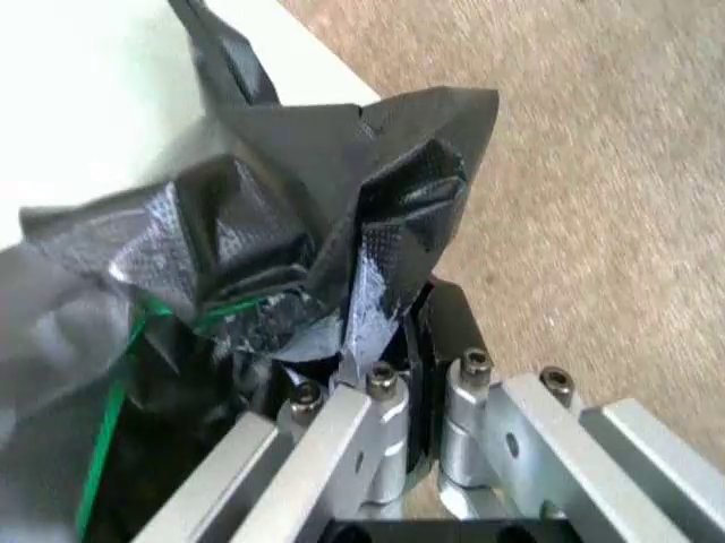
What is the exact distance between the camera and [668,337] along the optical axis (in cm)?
27.1

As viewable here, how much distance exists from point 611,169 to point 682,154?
0.141 ft

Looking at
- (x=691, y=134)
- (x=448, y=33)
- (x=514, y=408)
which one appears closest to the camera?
(x=514, y=408)

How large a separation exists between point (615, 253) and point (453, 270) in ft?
0.417

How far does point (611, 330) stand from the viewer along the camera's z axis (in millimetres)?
288

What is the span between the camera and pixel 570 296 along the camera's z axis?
0.983 feet

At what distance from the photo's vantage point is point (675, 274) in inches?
10.51

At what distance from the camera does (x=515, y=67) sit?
1.011 ft

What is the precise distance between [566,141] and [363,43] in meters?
0.204

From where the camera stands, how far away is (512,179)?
1.031ft

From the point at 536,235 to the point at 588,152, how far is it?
0.061 meters

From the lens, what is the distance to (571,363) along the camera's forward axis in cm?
30.3

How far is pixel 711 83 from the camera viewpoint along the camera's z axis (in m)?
0.251

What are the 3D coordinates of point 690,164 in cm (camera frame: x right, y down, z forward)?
(23.7, -5.9, 25.9)

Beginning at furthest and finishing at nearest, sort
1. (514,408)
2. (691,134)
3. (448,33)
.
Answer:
(448,33), (691,134), (514,408)

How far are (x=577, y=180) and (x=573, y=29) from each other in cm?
8.9

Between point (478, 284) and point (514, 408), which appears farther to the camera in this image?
point (478, 284)

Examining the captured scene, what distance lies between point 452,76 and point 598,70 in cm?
11.5

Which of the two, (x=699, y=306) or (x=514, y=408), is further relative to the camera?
(x=699, y=306)

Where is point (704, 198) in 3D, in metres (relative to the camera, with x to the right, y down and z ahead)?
(0.245, -0.040, 0.257)

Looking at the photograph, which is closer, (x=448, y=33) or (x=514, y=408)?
(x=514, y=408)

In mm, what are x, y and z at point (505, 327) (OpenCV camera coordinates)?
(131, 35, 324)

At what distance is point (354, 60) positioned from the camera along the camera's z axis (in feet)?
1.234
